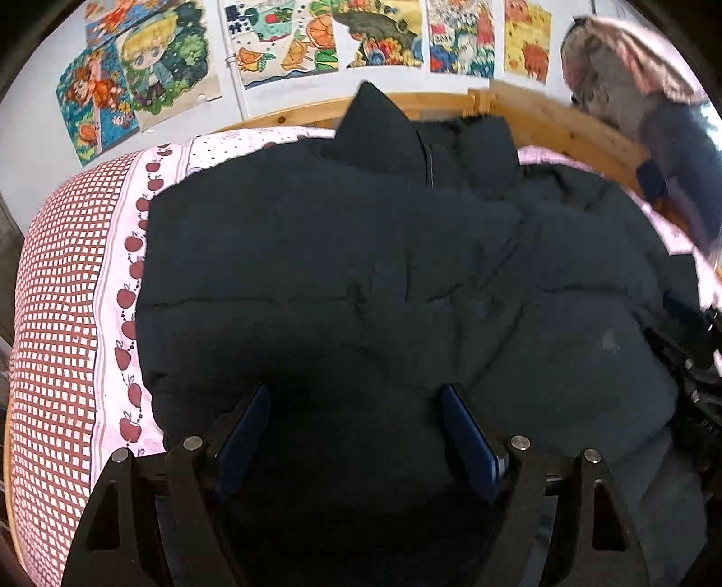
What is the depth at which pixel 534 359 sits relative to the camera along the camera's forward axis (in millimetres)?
112

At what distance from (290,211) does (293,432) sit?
126 mm

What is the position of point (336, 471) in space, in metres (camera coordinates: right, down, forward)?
(-0.008, 0.060, 0.095)

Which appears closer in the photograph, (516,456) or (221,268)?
(516,456)

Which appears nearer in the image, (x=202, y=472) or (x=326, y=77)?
(x=202, y=472)

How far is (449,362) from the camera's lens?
11.6cm

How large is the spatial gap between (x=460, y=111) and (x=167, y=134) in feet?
2.817

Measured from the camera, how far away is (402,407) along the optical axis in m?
0.108

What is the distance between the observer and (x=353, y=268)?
0.460ft

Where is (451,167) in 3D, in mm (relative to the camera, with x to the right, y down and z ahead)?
(91, -142, 233)

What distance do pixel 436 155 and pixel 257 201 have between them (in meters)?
0.180

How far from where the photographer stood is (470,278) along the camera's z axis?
138mm

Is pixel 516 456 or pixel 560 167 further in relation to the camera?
pixel 560 167

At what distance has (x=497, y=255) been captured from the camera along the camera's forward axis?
142mm

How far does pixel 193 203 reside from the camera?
0.520 feet

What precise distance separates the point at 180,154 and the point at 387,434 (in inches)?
12.48

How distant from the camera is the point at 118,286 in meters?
0.160
